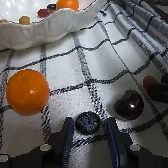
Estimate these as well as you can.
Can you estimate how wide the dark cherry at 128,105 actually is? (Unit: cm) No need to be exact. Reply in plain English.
The real-world width of the dark cherry at 128,105 is close to 3 centimetres.
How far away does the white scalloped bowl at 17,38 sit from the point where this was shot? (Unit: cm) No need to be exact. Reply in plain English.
Seen from the camera, the white scalloped bowl at 17,38 lies at a depth of 15 centimetres.
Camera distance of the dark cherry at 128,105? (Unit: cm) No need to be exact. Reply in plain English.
The dark cherry at 128,105 sits 12 centimetres from the camera.
